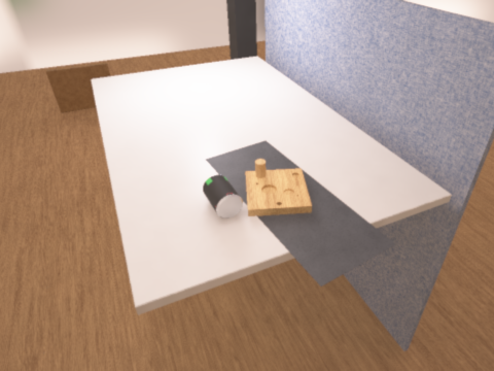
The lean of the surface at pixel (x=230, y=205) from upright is 0°.
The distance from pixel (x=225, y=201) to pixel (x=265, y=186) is 15.8 centimetres.
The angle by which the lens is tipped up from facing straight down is 54°.
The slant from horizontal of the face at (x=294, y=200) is 1°.
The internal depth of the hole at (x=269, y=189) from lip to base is 0.9 centimetres.
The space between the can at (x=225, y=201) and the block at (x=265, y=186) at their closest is 1.3 centimetres.
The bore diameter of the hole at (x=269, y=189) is 4.3 centimetres.
